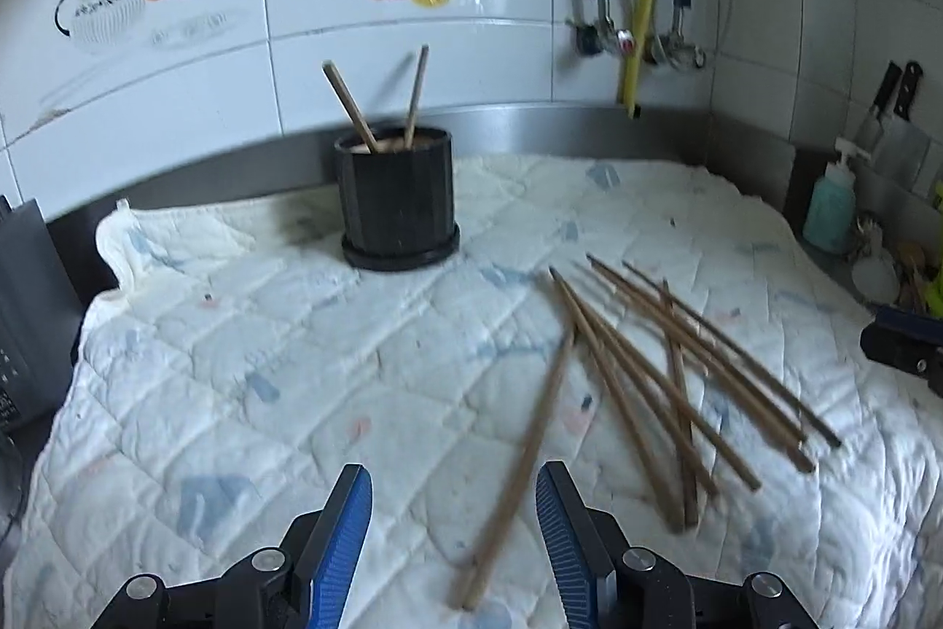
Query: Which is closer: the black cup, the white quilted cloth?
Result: white quilted cloth
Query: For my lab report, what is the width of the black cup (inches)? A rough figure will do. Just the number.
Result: 4
